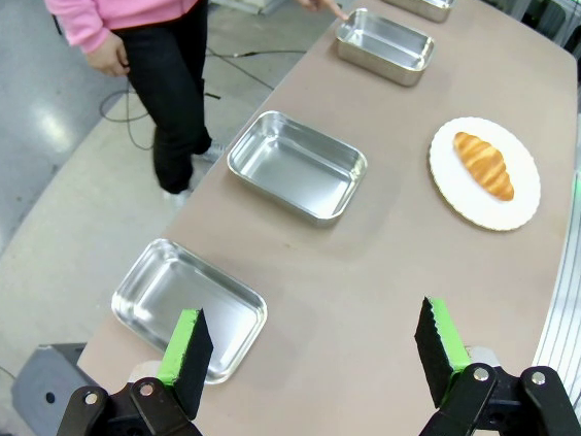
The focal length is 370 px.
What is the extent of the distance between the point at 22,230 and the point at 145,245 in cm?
70.6

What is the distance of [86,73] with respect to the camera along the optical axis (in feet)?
6.129

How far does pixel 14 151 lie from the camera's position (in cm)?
166.8

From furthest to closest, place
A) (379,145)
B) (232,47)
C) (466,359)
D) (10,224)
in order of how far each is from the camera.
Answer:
(232,47) → (10,224) → (379,145) → (466,359)

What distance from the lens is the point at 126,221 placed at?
60.75 inches

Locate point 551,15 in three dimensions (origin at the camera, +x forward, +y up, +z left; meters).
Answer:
(1.597, 1.193, -1.558)

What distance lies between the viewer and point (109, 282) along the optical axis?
143.6 centimetres

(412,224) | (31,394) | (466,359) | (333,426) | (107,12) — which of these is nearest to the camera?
(466,359)

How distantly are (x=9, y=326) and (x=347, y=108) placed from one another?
5.584 feet

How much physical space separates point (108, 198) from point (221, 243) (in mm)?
1288

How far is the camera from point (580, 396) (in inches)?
20.50

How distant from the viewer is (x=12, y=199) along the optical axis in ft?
5.112

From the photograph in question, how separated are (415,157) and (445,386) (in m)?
0.550

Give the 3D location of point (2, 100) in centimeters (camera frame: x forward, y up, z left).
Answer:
(181.2, 75.2, 184.9)

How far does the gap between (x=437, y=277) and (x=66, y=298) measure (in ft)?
4.923

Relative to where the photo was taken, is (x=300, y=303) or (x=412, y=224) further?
(x=412, y=224)

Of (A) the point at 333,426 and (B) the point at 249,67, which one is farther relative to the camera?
(B) the point at 249,67

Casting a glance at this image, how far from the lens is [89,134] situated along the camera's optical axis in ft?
5.639

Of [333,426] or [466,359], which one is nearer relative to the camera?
[466,359]

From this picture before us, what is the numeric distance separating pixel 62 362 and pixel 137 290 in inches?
25.74

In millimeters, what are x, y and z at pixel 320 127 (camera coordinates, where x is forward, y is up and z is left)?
(623, 154, -52)

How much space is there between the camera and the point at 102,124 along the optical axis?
5.726 ft

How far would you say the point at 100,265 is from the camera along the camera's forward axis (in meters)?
1.463
